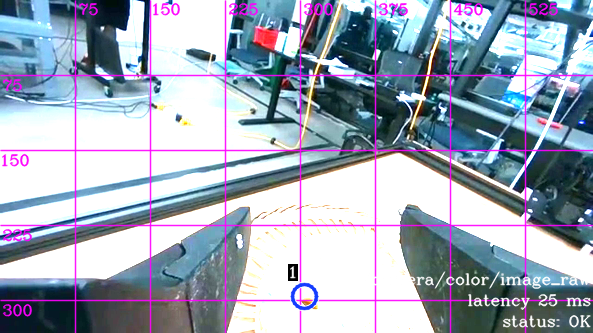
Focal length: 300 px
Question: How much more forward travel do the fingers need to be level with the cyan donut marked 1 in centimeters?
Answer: 10.2cm

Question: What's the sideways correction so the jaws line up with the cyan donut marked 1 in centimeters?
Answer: 0.6cm left

